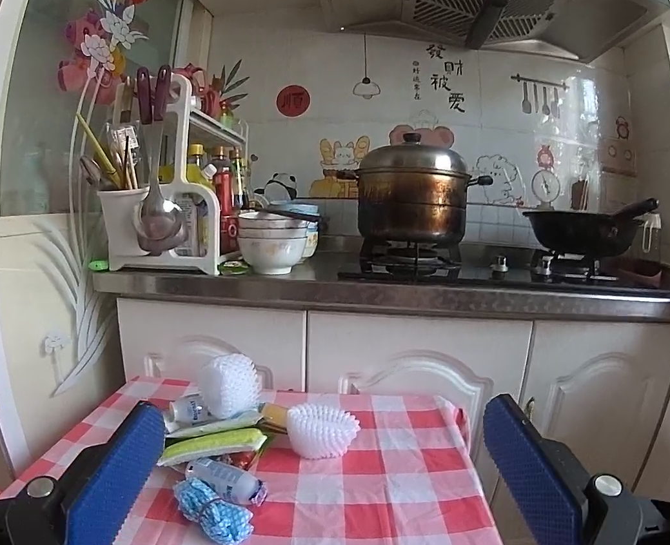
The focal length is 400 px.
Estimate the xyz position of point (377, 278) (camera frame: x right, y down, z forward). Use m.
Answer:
(0.073, 0.011, 0.677)

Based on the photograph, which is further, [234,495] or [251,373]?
[251,373]

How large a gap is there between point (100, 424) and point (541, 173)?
129.5 centimetres

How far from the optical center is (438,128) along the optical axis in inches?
43.64

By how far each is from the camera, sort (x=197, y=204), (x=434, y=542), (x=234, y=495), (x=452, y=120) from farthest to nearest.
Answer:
(x=452, y=120) → (x=197, y=204) → (x=234, y=495) → (x=434, y=542)

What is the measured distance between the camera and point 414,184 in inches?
31.19

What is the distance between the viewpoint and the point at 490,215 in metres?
1.130

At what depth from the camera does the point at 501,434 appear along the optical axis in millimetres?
99

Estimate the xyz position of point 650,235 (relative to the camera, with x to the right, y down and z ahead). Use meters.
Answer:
(0.903, -0.119, 0.862)

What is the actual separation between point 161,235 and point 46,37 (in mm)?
476

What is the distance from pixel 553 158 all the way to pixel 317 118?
75.3cm

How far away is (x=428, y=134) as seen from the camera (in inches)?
43.90

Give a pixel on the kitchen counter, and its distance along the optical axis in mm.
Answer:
[393, 291], 643 mm

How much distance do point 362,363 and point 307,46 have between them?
983mm

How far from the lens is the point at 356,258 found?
925 millimetres

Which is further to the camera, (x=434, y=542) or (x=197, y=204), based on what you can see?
(x=197, y=204)

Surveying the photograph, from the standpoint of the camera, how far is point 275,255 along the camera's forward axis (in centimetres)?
69.2

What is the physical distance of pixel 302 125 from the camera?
1148 mm
